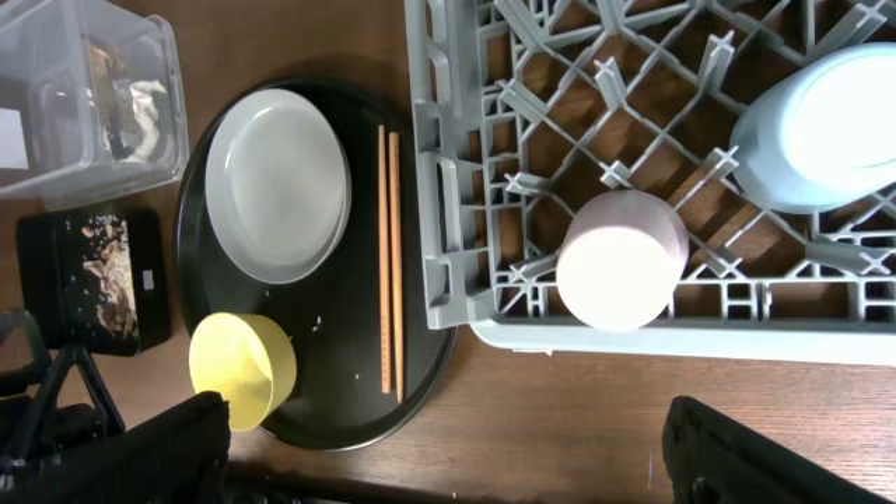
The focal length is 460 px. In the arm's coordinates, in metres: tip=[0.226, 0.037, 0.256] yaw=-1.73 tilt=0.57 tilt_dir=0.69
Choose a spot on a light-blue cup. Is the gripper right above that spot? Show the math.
Light-blue cup: at (826, 126)
Going straight down, the gripper lands at: (577, 299)
Gap right in the image ≈ 0.100 m
Gap up in the image ≈ 0.081 m
Image right, in the arm's axes = (cos(yaw), sin(yaw)) = (cos(-1.73), sin(-1.73)) = (-0.159, -0.987)
Image up, in the arm's axes = (-sin(yaw), cos(yaw)) = (0.987, -0.159)
Move = gap right · image right + gap up · image up = 0.100 · (-0.159, -0.987) + 0.081 · (0.987, -0.159) = (0.064, -0.112) m
New position = tip + move = (0.226, 0.037) + (0.064, -0.112) = (0.290, -0.075) m
Distance to move = √(0.064² + (-0.112)²) = 0.129 m
Lined up (within 0.02 m)? 0.129 ≥ 0.02, so no
